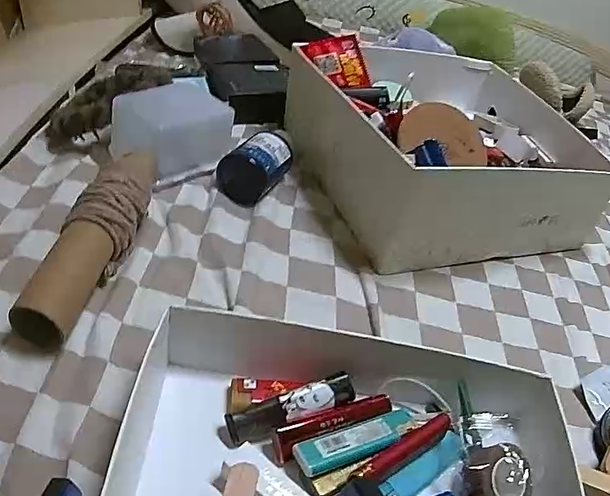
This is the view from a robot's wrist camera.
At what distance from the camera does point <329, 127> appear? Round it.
0.48 m
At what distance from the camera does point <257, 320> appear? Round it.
0.29 m
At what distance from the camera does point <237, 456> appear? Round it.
0.26 m
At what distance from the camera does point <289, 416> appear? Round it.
0.28 m
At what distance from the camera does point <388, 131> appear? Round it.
0.48 m
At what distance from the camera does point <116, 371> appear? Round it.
0.29 m
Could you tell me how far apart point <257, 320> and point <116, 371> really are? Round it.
0.10 m
